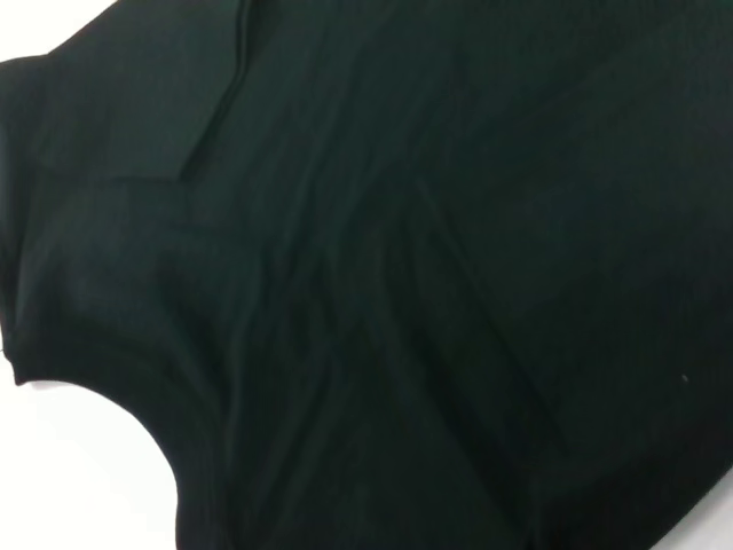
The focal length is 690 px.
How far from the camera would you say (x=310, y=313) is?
295 millimetres

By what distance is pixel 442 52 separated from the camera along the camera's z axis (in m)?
0.318

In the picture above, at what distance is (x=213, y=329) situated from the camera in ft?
1.039

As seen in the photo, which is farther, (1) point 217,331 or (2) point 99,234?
(2) point 99,234

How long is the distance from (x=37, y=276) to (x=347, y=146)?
0.204m

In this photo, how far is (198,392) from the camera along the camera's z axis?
0.304 meters

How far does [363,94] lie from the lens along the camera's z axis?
331 millimetres

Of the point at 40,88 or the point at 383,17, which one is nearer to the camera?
the point at 383,17

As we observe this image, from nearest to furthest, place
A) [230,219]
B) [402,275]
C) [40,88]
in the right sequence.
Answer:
[402,275], [230,219], [40,88]

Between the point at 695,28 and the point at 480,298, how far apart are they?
0.130 meters

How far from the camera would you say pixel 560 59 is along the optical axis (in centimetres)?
28.7

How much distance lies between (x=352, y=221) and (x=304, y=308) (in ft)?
0.142

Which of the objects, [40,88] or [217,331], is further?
[40,88]

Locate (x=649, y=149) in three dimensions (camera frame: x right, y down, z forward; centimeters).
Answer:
(9.9, -4.6, 25.2)

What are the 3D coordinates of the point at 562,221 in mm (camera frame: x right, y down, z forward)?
(70, -20, 257)

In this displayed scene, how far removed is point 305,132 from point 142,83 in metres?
0.149

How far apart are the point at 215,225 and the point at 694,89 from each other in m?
0.219

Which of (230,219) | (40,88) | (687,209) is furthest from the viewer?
(40,88)

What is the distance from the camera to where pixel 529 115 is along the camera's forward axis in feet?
0.932

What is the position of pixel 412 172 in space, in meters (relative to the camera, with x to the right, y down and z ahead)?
(0.017, -0.045, 0.299)

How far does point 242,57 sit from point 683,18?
0.737 ft

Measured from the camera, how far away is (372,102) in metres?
0.326

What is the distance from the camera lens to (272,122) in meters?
0.356
